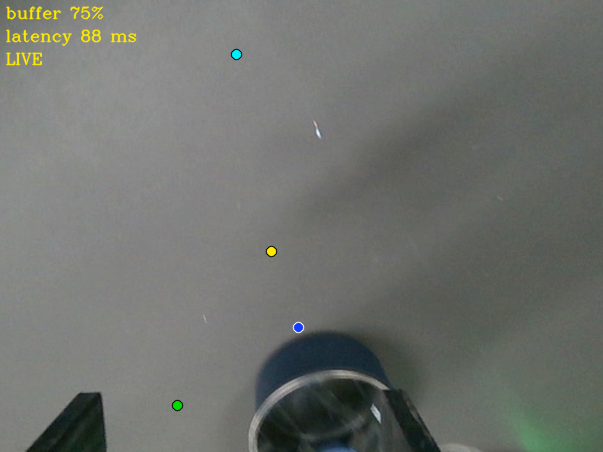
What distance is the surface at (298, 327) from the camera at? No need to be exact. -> 55 cm.
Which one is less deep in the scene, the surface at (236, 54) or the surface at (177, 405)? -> The surface at (236, 54).
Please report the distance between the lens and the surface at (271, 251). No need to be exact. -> 51 cm.
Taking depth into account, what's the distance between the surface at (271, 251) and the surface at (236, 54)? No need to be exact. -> 20 cm.
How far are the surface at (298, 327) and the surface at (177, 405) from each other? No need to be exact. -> 18 cm.
